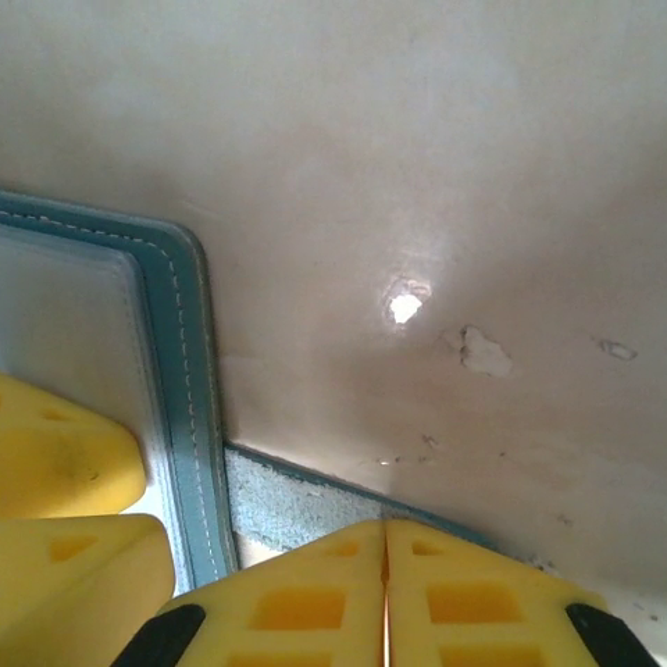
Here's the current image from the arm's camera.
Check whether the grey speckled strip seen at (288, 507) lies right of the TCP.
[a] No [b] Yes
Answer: [a]
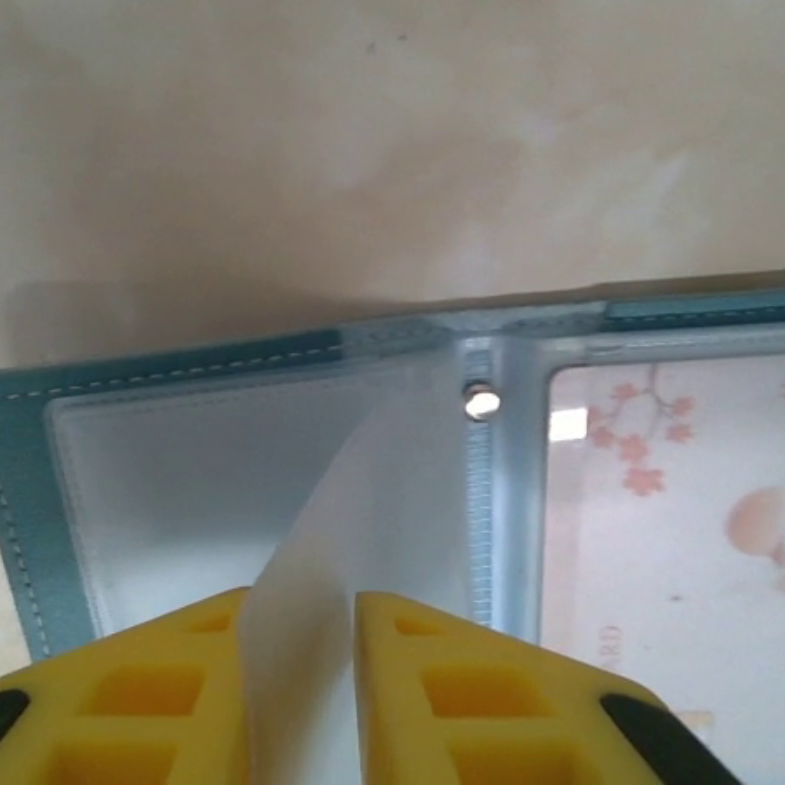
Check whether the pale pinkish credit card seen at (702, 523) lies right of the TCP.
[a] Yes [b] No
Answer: [a]
